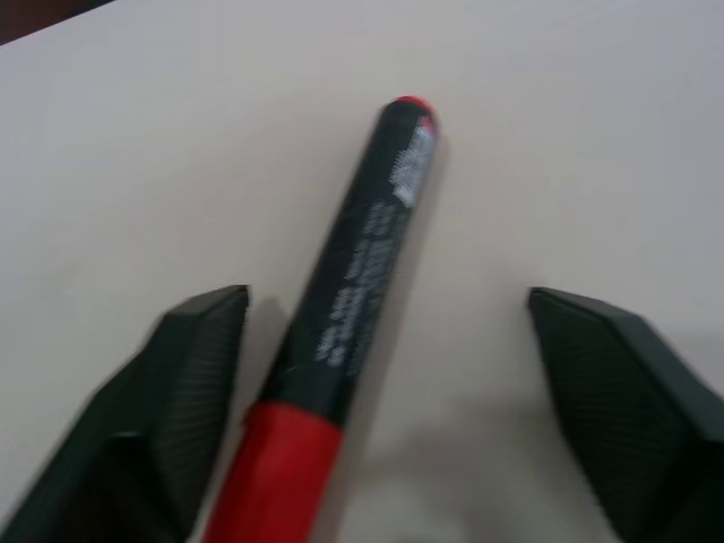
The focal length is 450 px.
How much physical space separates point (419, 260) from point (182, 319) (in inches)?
2.31

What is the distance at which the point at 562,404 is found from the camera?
0.259 feet

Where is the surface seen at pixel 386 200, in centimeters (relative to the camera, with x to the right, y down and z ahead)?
(0.6, -1.6, 10.0)

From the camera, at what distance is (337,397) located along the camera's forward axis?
3.20 inches

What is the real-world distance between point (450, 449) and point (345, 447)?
0.021 m

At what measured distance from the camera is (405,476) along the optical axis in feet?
0.276

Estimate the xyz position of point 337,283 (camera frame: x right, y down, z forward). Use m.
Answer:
(-0.005, 0.002, 0.091)

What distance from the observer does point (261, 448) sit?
0.251 ft

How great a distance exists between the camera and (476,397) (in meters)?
0.089

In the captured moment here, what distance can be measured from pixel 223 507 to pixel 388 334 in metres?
0.048

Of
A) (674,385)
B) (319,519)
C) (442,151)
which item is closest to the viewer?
(674,385)

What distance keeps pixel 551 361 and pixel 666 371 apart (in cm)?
2.2

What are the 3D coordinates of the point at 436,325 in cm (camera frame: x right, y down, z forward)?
(1.7, 1.2, 10.1)

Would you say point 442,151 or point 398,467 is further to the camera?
point 442,151

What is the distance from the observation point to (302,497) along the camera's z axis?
7.5 cm

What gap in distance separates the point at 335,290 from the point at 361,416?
27 mm

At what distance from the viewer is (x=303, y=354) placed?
0.270ft

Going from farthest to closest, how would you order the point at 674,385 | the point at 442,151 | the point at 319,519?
the point at 442,151 > the point at 319,519 > the point at 674,385

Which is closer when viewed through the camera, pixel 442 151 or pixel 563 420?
pixel 563 420

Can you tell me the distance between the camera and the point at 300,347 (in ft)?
0.274

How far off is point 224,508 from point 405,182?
2.95 inches

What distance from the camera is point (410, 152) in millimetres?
106
